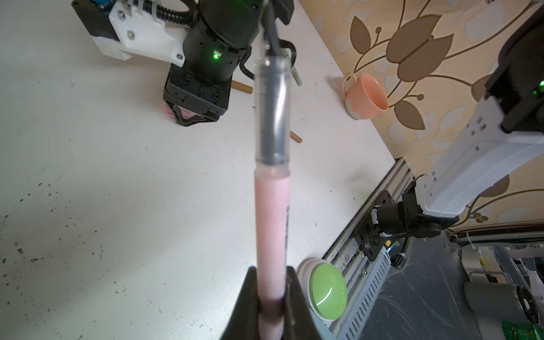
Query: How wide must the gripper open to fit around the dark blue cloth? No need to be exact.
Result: not in the image
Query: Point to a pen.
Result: (x=271, y=211)
